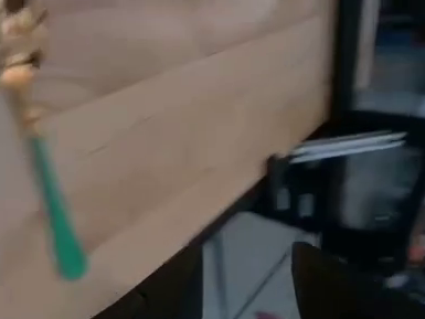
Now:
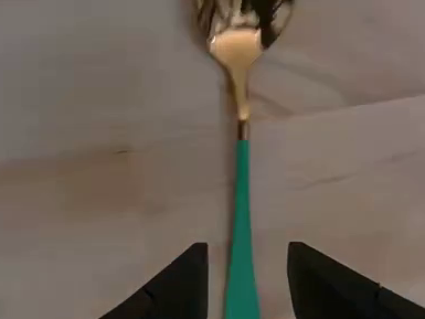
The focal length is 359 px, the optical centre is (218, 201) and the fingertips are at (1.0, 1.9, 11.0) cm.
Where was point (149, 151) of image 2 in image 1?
out of view
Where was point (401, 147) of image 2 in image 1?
[141, 116]
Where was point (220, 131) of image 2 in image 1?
[14, 134]
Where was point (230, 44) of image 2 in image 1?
[10, 73]
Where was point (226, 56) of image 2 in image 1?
[10, 82]
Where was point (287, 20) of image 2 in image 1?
[46, 48]
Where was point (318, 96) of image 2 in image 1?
[79, 94]
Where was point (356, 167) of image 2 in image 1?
[116, 135]
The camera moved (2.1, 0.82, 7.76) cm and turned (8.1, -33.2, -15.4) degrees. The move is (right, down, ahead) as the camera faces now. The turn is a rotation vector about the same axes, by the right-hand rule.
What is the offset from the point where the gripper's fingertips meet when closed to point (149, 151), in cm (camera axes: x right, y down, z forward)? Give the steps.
Same point in image 1: out of view, so can't triangulate
Depth by eye ≈ 12.5 cm
Right of the camera = (x − centre x) × depth ÷ focal length = (149 − 218) × 12.5 ÷ 359 = -2.4 cm
Down from the camera = (y − centre y) × depth ÷ focal length = (151 − 201) × 12.5 ÷ 359 = -1.7 cm
Offset = (right, down, depth) − fingertips = (-2.4, -1.7, 12.5) − (1.0, 1.9, 11.0) = (-3.4, -3.6, 1.5) cm
Between the fingers? no
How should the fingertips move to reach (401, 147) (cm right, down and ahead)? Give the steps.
Same point in image 1: (141, 116)
Lens distortion: small
Corrected for the turn = (141, 116) rotated by (-8.1, 33.2, 15.4) degrees = (374, 177)
Disparity in y = 177 − 147 = 30 px
Pixels from centre = 177 − 201 = -24 px
Depth = (focal length × move down − pixels from centre × move ahead) ÷ disparity = (359 × 0.82 − (-24) × 7.76) ÷ 30 = (294.38 − (-186.24)) ÷ 30 = 480.62 ÷ 30 = 16.0 cm
Right of the camera = (x − centre x) × depth ÷ focal length = (401 − 218) × 16.0 ÷ 359 = 8.2 cm
Down from the camera = (y − centre y) × depth ÷ focal length = (147 − 201) × 16.0 ÷ 359 = -2.4 cm
Offset = (right, down, depth) − fingertips = (8.2, -2.4, 16.0) − (1.0, 1.9, 11.0) = (7.2, -4.3, 5.0) cm
Between the fingers? no
